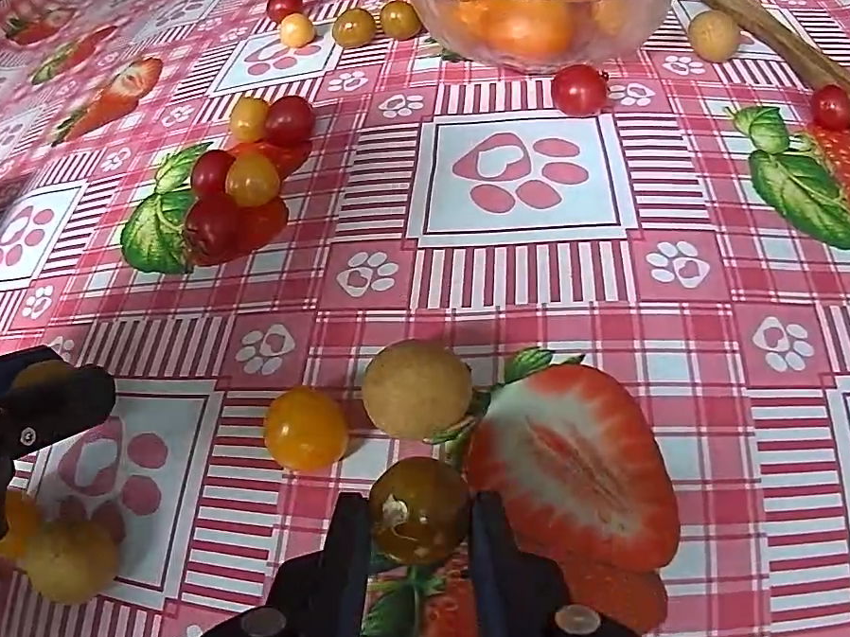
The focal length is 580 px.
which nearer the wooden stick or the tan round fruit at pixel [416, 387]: The tan round fruit
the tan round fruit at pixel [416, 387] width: 1.0 inches
